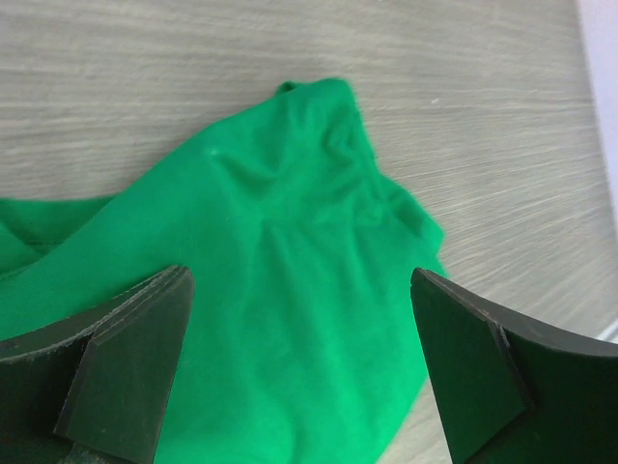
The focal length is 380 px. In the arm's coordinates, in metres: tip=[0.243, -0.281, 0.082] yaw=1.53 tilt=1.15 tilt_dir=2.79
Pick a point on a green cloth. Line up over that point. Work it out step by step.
Green cloth: pixel (301, 244)
Where the gripper would land: (259, 283)
Offset right in the image ~ 0.023 m
Offset up in the image ~ 0.021 m
Image right, in the arm's axes = (cos(yaw), sin(yaw)) = (cos(1.53), sin(1.53)) = (0.041, 0.999)
Image up, in the arm's axes = (-sin(yaw), cos(yaw)) = (-0.999, 0.041)
Move = offset right * image right + offset up * image up = 0.023 * (0.041, 0.999) + 0.021 * (-0.999, 0.041) = (-0.020, 0.024) m
Target = tip + move = (0.243, -0.281) + (-0.020, 0.024) = (0.223, -0.257) m
Length of the move = sqrt((-0.020)**2 + 0.024**2) = 0.031 m
Lined up to begin with (within 0.02 m)? 0.031 >= 0.02, so no
